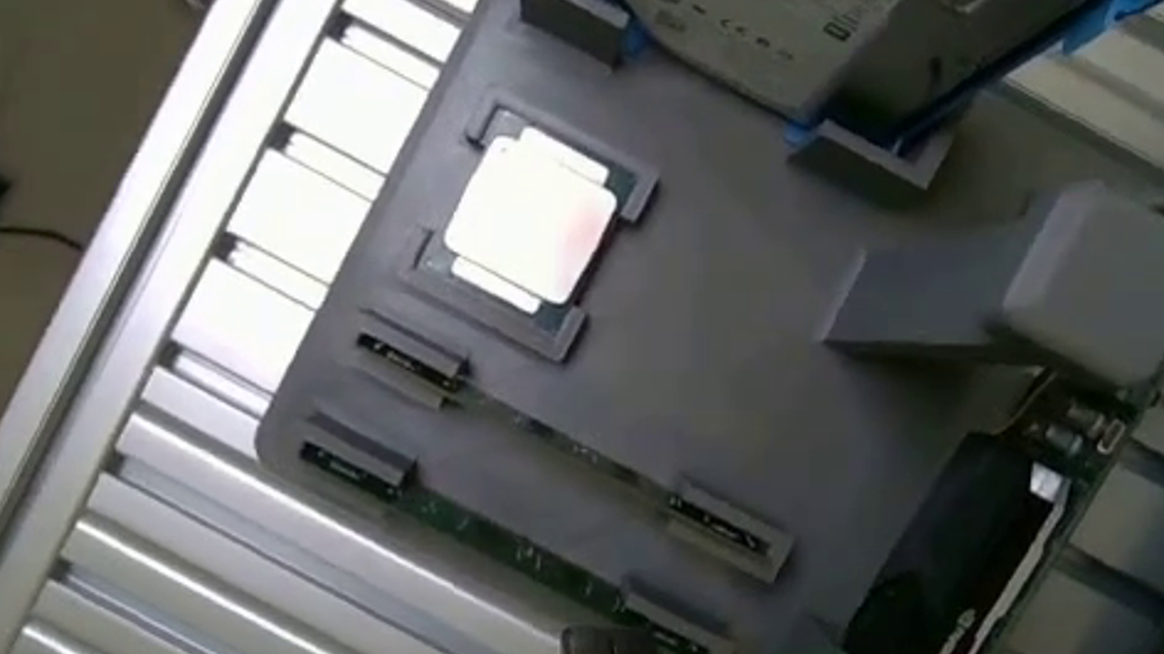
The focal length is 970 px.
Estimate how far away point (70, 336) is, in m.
0.31
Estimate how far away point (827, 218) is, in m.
0.30
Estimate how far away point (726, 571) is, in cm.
30.3
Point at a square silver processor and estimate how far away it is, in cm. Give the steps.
Pixel: (536, 211)
Edge pixels: (493, 295), (566, 150)
Apparent size = sqrt((566 - 493)**2 + (295 - 150)**2) = 162 px
Actual size ~ 4.8 cm
Distance = focal length * actual size / apparent size = 970 * 4.8 / 162 = 28.7 cm
